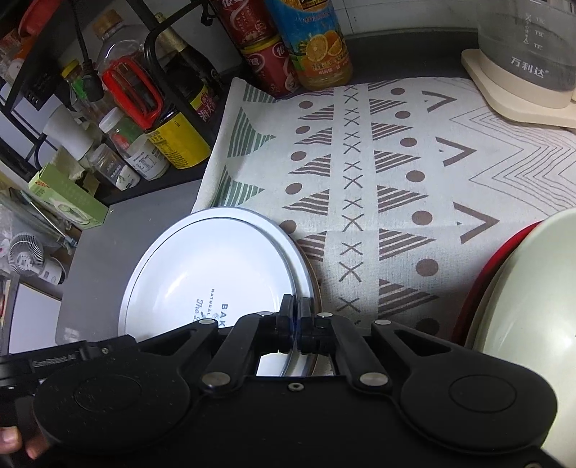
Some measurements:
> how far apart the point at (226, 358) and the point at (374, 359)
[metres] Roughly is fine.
0.04 metres
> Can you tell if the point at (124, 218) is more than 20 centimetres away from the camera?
yes
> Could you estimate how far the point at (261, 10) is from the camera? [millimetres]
254 millimetres
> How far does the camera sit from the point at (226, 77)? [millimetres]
344 millimetres
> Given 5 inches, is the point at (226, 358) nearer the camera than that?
yes
